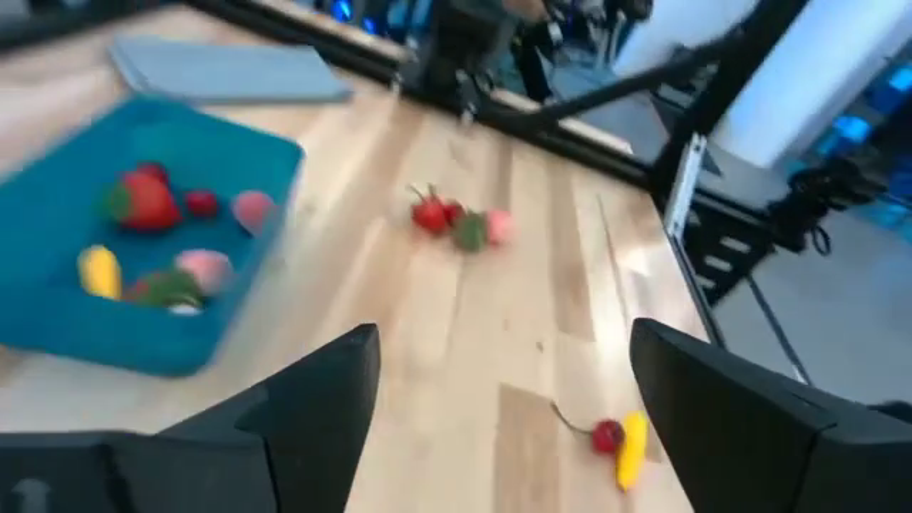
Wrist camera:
The forward distance from the fingertips along the gripper's pointing direction to the stem at (574, 428) is 18cm.
Your fingertips get to the red cherry at (606, 435) if you move the hand 9cm right, 17cm down and 16cm forward.
Before approaching the stem at (574, 428), the arm must first move 7cm right and 17cm down.
Measured against the claw, the red strawberry at (144, 208) lies left.
Ignoring sideways offset, the red strawberry at (144, 208) is ahead of the fingertips along the gripper's axis by 20cm.
